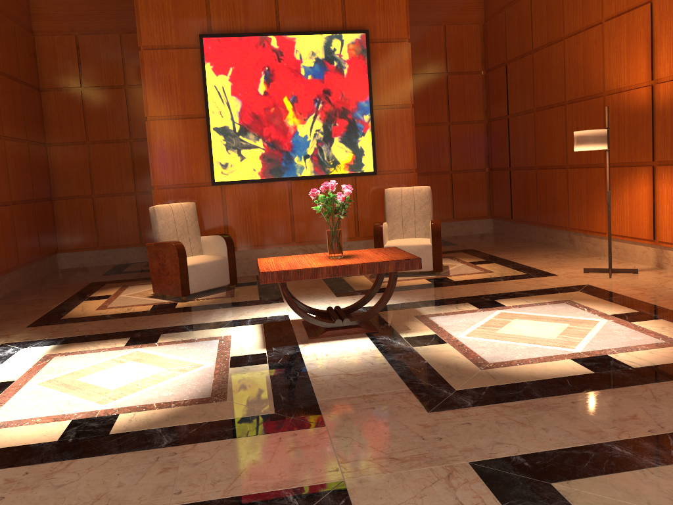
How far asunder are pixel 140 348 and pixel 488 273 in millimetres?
3678

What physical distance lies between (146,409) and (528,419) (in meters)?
1.94

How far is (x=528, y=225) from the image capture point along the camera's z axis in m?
8.66

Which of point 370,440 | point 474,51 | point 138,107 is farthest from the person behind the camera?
point 474,51

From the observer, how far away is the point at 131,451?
262 cm

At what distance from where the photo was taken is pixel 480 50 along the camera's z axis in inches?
376

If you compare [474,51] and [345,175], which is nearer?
[345,175]

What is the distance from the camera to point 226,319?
496cm

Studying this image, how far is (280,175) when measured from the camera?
698cm

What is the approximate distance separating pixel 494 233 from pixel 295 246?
4.07 metres

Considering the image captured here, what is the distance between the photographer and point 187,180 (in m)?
6.88

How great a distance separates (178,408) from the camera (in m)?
3.08

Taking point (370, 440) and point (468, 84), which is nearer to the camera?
point (370, 440)

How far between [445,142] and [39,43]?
20.9ft

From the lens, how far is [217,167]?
6.85m

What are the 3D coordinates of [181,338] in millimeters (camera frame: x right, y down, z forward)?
(-1188, 837, 4469)

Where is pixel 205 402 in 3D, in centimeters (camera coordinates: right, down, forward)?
(-71, 93, 314)

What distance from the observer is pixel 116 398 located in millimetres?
3282

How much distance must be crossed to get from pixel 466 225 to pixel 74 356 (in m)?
7.03

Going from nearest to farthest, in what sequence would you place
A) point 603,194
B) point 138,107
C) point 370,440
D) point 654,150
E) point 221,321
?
point 370,440, point 221,321, point 654,150, point 603,194, point 138,107

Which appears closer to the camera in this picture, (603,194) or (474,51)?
(603,194)

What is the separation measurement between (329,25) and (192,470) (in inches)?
226

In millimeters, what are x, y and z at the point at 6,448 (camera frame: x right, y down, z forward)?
(-1545, 1029, 2730)
